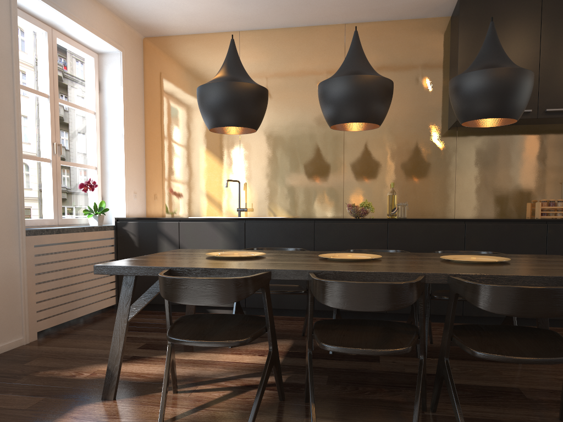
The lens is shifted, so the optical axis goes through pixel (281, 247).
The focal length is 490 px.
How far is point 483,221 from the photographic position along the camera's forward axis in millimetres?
4025

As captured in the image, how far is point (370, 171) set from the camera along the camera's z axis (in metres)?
4.83

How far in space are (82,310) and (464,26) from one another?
405 cm

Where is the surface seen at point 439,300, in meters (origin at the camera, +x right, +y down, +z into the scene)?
(1.34, 0.45, 4.11)

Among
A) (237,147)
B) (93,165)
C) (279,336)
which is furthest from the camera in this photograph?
(93,165)

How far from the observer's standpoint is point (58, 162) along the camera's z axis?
4.16 meters

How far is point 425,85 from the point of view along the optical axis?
4.68 m

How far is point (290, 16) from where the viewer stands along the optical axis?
4.59 m

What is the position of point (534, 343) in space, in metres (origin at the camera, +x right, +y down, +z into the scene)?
(1.05, 0.40, 2.03)

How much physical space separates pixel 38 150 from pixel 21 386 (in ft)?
158

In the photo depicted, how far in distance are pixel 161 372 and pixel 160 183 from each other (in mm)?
2837

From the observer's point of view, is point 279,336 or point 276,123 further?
point 276,123

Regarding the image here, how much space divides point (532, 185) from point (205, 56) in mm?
3474

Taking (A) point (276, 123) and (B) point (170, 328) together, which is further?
(A) point (276, 123)

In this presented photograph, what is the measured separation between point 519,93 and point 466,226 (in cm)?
179

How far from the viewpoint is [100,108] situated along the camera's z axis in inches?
189

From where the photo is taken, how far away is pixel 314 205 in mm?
4954

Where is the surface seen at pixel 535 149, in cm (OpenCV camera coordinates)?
(237, -92, 454)

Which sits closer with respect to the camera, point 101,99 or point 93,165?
point 101,99

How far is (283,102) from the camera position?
4.94m

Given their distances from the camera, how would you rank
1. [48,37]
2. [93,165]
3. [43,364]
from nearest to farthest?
[43,364] → [48,37] → [93,165]

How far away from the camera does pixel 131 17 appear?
4623 mm

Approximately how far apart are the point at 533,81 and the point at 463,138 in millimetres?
2290
